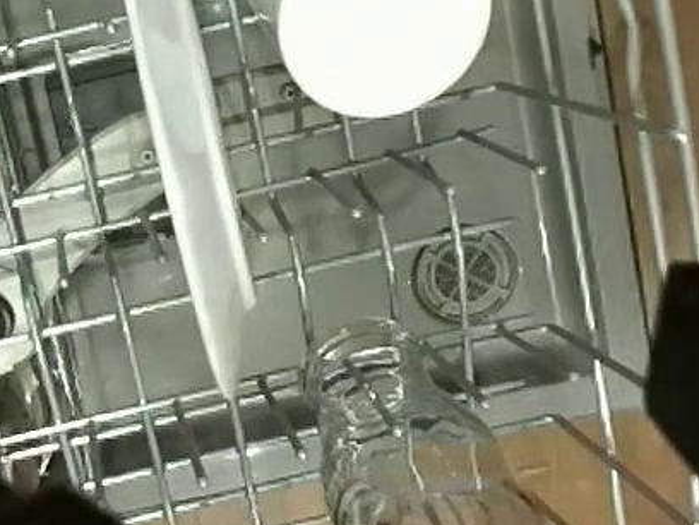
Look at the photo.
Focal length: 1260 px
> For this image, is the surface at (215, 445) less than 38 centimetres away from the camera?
no
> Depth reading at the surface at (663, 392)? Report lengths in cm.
17.2
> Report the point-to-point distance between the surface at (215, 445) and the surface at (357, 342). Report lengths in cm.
8.7
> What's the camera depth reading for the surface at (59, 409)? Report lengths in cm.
59.9
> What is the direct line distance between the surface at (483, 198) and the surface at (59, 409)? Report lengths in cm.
22.6
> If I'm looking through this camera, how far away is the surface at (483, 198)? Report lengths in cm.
61.9
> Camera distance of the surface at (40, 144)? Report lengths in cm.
60.9
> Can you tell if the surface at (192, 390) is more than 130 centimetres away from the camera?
no
